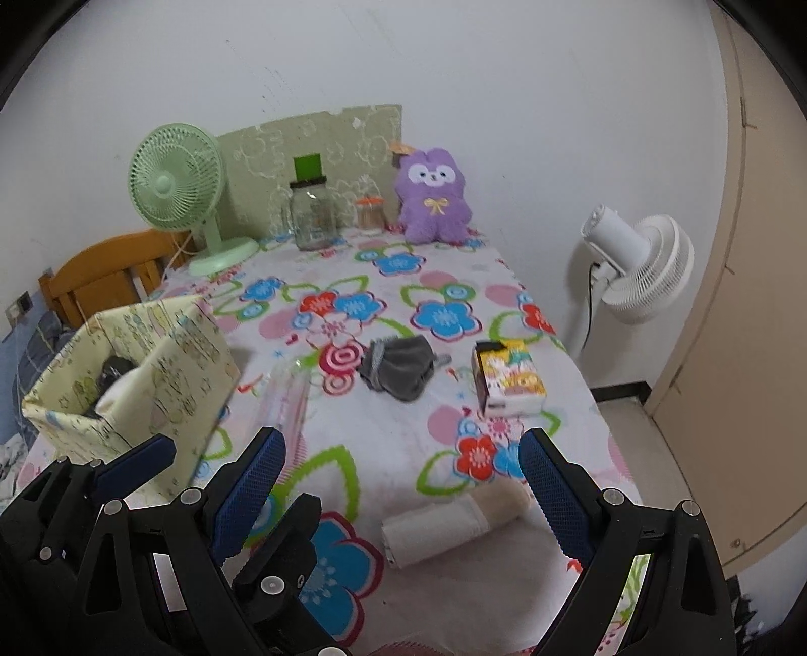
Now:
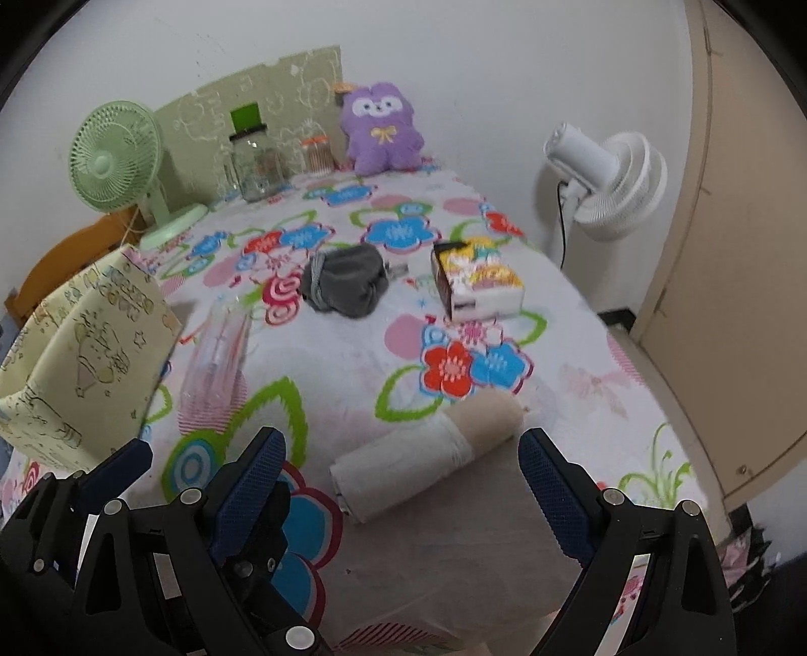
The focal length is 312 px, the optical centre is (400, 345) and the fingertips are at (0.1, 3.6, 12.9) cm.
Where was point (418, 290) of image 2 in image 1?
[458, 382]
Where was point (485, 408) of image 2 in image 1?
[501, 493]
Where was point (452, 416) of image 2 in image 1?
[475, 496]
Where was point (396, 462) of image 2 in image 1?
[431, 528]
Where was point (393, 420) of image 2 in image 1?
[430, 494]
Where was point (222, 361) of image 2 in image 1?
[286, 422]
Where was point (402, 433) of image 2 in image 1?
[436, 505]
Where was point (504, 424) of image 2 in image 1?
[514, 507]
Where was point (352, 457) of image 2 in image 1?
[397, 521]
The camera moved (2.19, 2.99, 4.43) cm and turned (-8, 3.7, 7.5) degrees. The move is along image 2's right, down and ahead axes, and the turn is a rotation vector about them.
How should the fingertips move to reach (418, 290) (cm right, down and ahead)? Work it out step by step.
Same point in image 1: (458, 382)
Lens distortion: small
With the camera's turn undone = (458, 382) rotated by (8, -3.7, -7.5) degrees = (439, 332)
Parallax in y = 332 - 290 = 42 px
Pixels from centre = 332 - 345 = -13 px
Depth = (focal length · move down - pixels from centre · move ahead) / parallax = (312 · 2.99 - (-13) · 4.43) / 42 = (932.88 - (-57.59)) / 42 = 990.47 / 42 = 23.6 cm
Right of the camera = (x - centre x) · depth / focal length = (418 - 400) · 23.6 / 312 = 1.4 cm
Down from the camera = (y - centre y) · depth / focal length = (290 - 345) · 23.6 / 312 = -4.2 cm
Offset = (right, down, depth) - fingertips = (1.4, -4.2, 23.6) - (0.1, 3.6, 12.9) = (1.3, -7.8, 10.7) cm
Between the fingers? no
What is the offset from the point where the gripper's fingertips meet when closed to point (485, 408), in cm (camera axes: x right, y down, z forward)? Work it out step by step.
Same point in image 1: (501, 493)
Lens distortion: too large to triangulate
Depth ≈ 14.0 cm
Right of the camera ≈ 4.0 cm
Down from the camera ≈ 3.0 cm
Offset = (right, down, depth) - fingertips = (4.0, 3.0, 14.0) - (0.1, 3.6, 12.9) = (3.9, -0.6, 1.1) cm
Between the fingers? maybe
